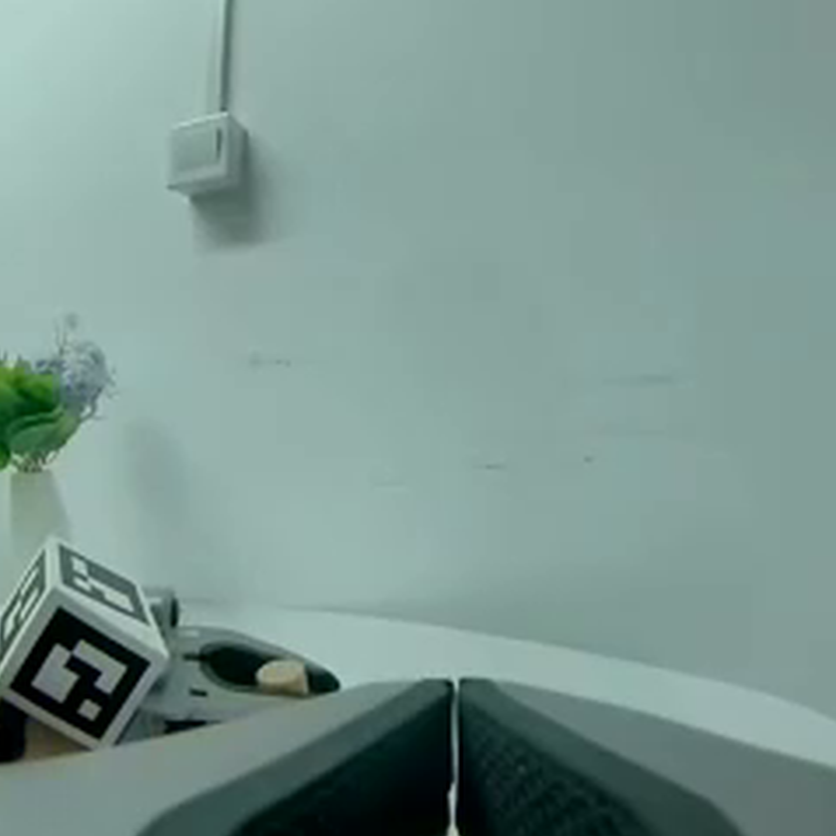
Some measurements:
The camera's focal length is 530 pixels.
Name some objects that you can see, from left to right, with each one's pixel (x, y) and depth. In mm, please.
1. white vase: [36, 508]; 487 mm
2. white electrical box: [208, 155]; 554 mm

